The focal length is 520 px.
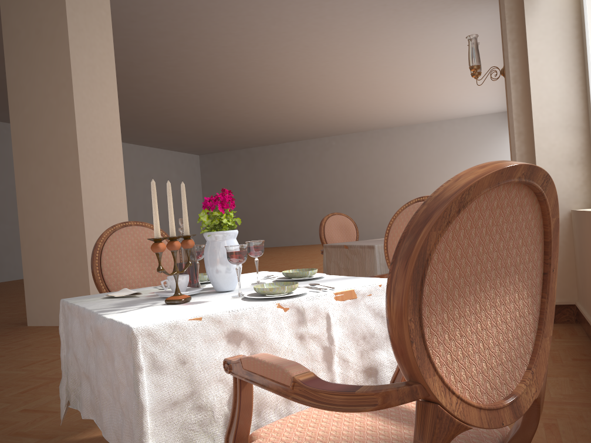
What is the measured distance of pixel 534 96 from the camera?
12.2 feet

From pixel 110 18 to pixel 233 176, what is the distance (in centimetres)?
1529

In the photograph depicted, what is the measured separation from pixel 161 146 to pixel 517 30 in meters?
16.2

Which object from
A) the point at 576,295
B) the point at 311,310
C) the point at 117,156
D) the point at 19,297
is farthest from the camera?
the point at 19,297

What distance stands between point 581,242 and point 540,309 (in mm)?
2710

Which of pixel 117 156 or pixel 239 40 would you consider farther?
pixel 239 40

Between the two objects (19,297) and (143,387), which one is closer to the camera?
(143,387)

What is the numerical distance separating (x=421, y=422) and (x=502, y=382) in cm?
17

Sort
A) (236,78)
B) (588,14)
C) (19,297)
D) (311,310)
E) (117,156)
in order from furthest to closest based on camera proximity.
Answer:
1. (236,78)
2. (19,297)
3. (117,156)
4. (588,14)
5. (311,310)

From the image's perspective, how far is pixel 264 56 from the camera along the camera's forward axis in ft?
31.9

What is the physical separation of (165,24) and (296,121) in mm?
8552

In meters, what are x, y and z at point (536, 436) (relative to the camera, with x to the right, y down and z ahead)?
(0.89, 0.80, 1.92)

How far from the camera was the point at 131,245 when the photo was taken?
2.29 meters

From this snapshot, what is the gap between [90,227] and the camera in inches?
208

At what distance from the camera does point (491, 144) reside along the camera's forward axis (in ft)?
57.2

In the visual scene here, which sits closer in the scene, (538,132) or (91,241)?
(538,132)

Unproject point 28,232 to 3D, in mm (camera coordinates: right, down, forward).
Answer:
(-2814, 118, 5487)

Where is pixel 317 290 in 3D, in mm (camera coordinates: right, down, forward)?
(58, 178, 1348)

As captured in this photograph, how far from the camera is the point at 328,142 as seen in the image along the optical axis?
19548mm

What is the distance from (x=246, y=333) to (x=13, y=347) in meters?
4.07

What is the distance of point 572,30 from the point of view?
11.9 ft

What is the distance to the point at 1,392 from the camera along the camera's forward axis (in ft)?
10.1

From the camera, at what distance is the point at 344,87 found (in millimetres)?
12481
